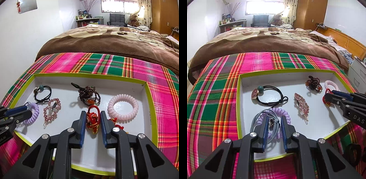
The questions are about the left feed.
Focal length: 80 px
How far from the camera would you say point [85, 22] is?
1.965 metres

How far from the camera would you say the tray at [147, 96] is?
0.121 metres

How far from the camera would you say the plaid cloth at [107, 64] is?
0.234 metres

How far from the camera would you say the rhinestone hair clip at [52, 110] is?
0.147 metres

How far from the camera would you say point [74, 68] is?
0.243 metres

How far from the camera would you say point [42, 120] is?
0.138 metres

